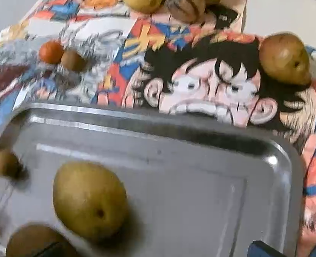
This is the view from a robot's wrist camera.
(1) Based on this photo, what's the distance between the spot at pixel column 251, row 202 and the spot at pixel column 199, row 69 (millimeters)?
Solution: 157 mm.
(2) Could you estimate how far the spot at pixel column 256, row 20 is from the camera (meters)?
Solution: 0.351 m.
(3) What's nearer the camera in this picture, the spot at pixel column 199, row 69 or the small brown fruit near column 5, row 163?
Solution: The small brown fruit near column 5, row 163.
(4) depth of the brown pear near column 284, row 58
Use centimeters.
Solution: 24.4 cm.
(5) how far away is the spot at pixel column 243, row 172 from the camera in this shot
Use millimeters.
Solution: 225 mm.
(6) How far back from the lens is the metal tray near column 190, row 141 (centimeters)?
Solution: 24.9 cm.
